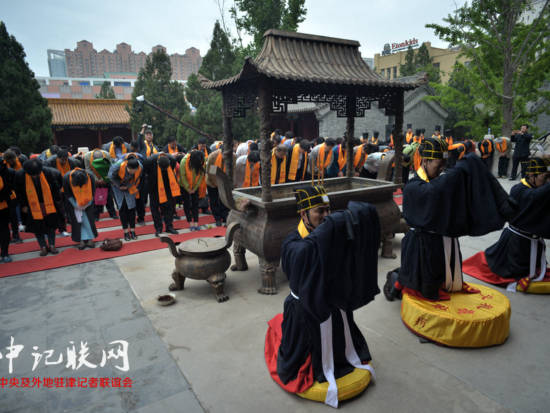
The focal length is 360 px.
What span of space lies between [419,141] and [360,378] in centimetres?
1335

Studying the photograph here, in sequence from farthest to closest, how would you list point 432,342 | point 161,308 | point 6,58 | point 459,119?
point 459,119, point 6,58, point 161,308, point 432,342

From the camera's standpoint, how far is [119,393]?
2.97m

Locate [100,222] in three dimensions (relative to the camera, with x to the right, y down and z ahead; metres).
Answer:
(-4.12, 0.37, 8.66)

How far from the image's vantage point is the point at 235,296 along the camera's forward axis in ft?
15.5

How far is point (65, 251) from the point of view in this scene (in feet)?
21.5

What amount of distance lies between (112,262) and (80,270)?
484 millimetres

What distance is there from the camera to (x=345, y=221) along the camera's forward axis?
8.21 feet

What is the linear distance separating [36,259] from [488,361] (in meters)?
6.65

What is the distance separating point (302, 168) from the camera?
9041mm

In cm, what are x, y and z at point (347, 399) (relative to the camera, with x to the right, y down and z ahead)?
(56, 149, 278)

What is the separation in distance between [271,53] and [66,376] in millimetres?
4634

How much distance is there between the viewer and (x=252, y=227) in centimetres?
495

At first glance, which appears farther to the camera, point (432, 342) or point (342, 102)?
point (342, 102)

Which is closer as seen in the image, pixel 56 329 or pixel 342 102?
pixel 56 329

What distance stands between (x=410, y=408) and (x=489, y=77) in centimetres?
1774

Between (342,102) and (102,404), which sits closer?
(102,404)

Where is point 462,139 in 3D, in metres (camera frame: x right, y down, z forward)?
(12.87, -4.57, 24.56)

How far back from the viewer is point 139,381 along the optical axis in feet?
10.2

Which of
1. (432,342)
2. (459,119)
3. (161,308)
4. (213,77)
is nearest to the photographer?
(432,342)

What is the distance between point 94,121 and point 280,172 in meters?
16.9

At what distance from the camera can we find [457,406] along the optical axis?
8.74 ft

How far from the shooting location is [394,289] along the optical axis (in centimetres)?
430
